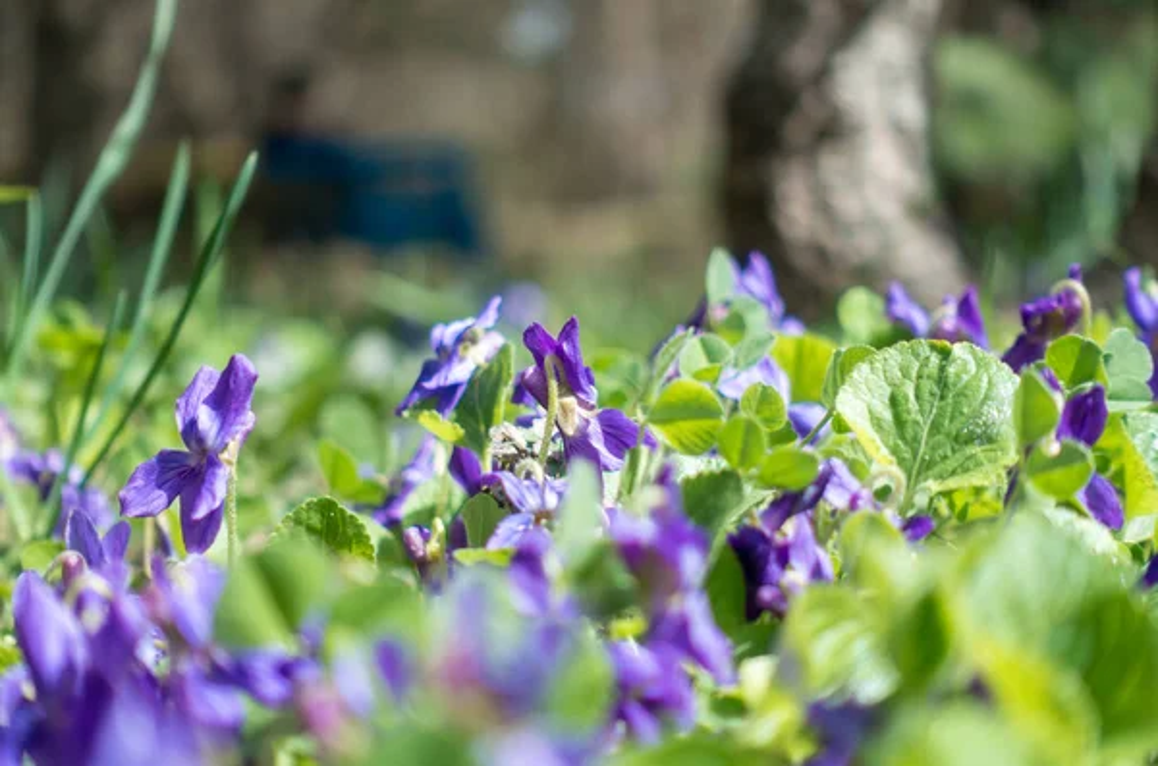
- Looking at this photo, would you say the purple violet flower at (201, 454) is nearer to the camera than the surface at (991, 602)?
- No
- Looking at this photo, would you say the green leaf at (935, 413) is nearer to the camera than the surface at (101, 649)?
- No
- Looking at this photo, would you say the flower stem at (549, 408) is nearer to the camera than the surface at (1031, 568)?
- No
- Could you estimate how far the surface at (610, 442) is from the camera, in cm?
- 22.7cm
